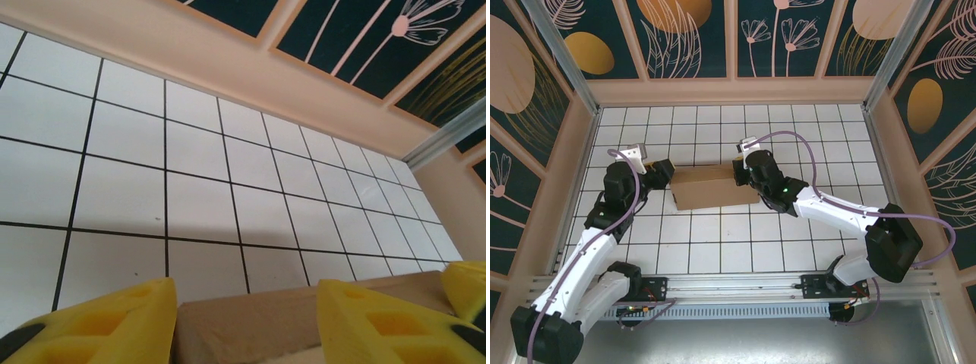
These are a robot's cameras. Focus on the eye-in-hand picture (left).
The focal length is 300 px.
Which way and how far, on each of its three axes, should the hand travel to reach the paper box at (258, 325) in cm?
Right by 0.6 cm, down by 4.9 cm, forward by 2.7 cm

